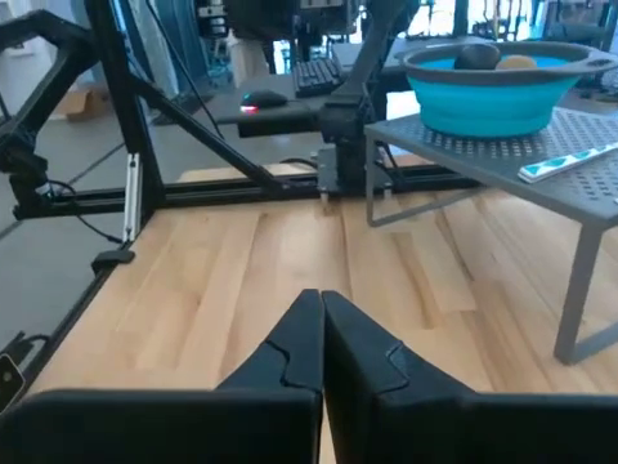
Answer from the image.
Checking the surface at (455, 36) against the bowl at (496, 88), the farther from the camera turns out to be the surface at (455, 36).
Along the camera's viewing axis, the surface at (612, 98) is 3.78 m out.
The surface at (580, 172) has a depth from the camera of 0.38 m.
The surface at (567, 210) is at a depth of 0.34 m.
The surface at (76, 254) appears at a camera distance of 2.28 m.
